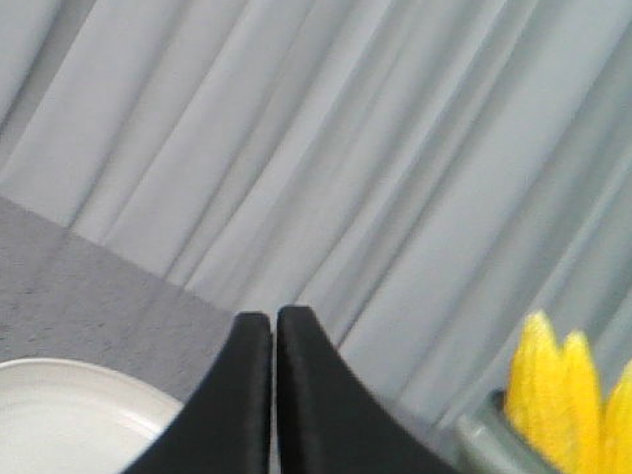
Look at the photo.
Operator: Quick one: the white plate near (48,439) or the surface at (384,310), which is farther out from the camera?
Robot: the surface at (384,310)
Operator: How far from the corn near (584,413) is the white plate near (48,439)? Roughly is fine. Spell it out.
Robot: thirty-eight centimetres
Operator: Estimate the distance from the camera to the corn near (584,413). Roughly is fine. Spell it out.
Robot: fifty-one centimetres
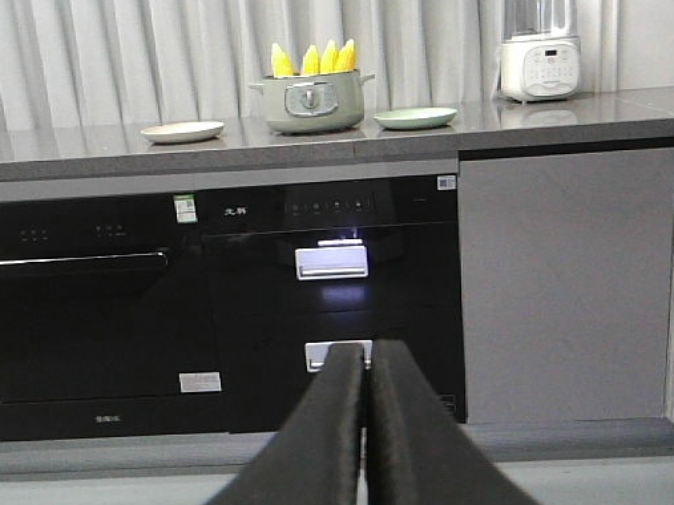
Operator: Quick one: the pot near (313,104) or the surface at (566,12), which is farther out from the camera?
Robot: the surface at (566,12)
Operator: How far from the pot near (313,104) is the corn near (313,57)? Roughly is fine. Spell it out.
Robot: twenty-four centimetres
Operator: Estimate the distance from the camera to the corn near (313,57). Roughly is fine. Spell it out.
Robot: one hundred sixty-five centimetres
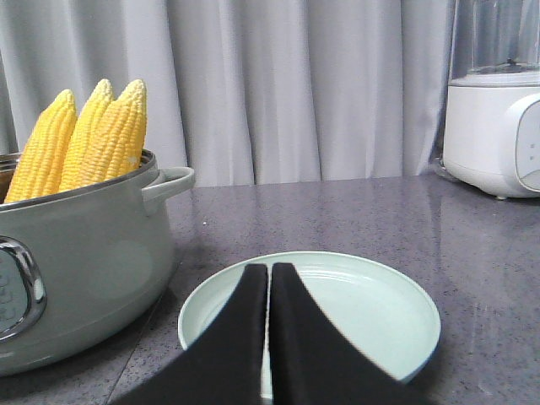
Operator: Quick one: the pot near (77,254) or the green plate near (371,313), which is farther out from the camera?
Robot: the green plate
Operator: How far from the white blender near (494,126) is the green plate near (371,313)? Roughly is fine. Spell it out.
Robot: thirty-eight centimetres
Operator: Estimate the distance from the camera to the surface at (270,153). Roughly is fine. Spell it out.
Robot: eighty-one centimetres
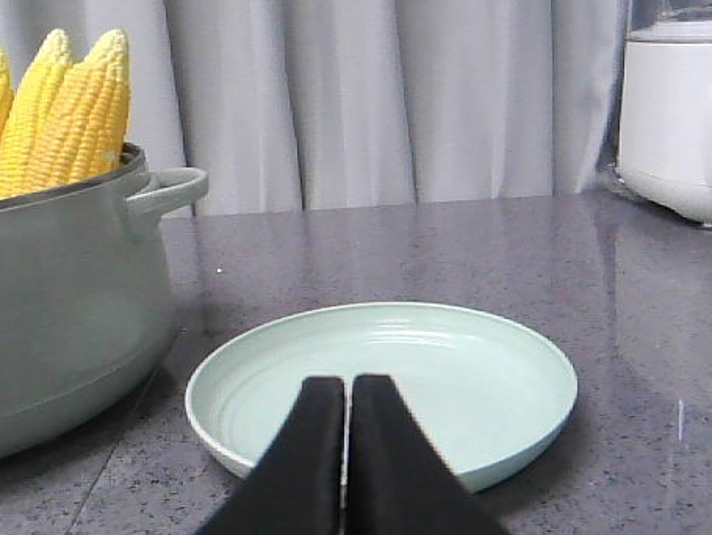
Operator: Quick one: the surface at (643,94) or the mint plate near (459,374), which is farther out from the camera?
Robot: the surface at (643,94)
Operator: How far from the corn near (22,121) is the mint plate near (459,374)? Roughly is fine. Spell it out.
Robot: thirty-one centimetres
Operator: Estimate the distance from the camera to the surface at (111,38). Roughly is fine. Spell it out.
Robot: forty-six centimetres
